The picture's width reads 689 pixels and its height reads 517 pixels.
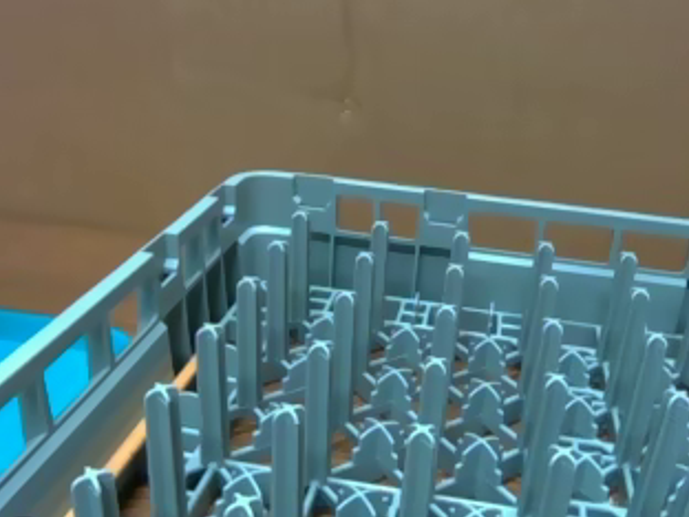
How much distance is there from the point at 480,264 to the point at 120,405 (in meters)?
0.258

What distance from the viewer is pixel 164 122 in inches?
24.57

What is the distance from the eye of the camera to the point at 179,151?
630mm

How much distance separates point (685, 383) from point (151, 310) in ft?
1.132

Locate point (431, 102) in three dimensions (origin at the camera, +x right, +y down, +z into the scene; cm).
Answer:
(7.0, -12.2, 56.9)

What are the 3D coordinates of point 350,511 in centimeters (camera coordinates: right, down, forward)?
(0.3, 11.4, 31.7)

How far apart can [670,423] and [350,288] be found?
27.9 cm

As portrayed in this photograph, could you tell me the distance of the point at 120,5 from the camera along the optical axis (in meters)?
0.597

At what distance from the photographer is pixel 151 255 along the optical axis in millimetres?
382

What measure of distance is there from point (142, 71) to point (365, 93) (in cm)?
18.8

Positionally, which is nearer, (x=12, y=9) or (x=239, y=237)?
(x=239, y=237)

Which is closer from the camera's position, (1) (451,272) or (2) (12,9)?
(1) (451,272)

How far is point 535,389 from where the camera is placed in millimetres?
415

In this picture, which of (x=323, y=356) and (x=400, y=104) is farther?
(x=400, y=104)

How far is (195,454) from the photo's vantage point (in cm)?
36.1

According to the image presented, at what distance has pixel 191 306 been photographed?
0.441 m

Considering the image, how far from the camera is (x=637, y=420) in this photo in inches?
13.97
